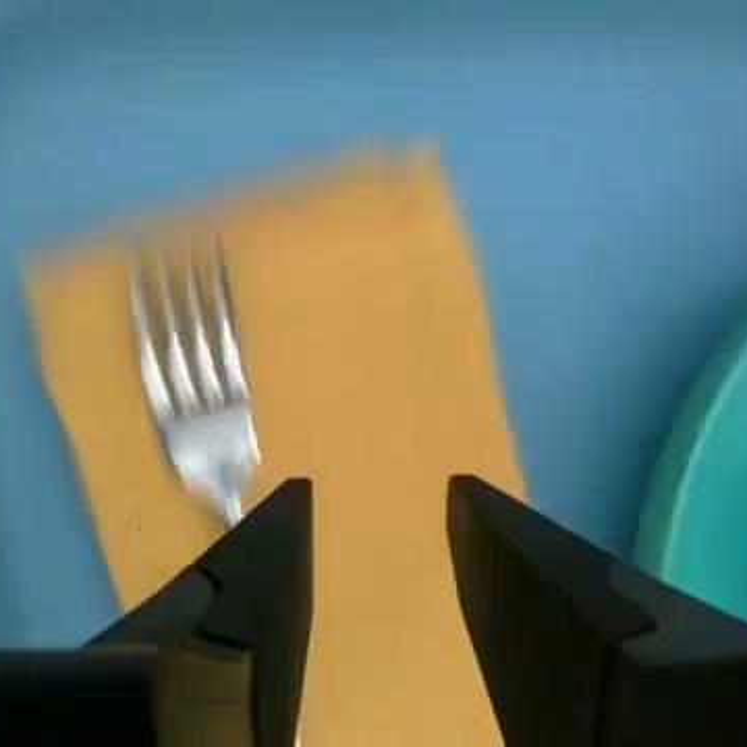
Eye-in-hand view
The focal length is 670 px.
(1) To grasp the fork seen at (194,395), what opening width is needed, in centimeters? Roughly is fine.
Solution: Maybe 3 cm.
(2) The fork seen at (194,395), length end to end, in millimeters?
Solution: About 74 mm.
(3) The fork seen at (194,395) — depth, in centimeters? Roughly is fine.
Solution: Maybe 18 cm.
